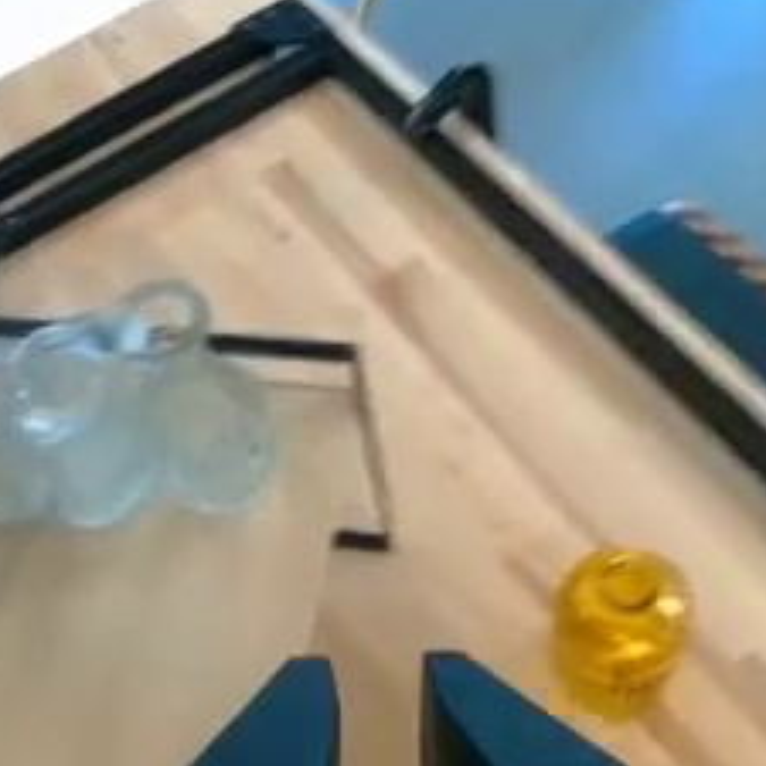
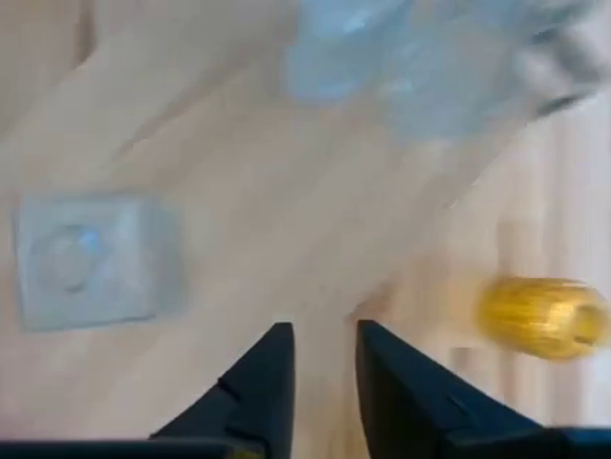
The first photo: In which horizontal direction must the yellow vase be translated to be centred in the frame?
left
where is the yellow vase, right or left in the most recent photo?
right
